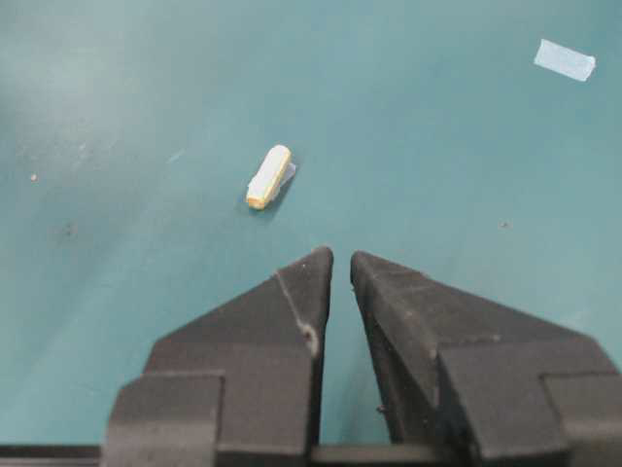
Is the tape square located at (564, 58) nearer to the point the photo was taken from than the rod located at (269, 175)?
no

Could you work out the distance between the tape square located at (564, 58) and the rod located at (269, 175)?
18.2 cm

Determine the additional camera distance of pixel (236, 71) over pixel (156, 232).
5.2 cm

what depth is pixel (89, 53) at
27.4 cm

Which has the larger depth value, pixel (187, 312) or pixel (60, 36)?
pixel (60, 36)

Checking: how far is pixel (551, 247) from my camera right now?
26.0 cm

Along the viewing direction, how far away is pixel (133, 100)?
26.3 cm

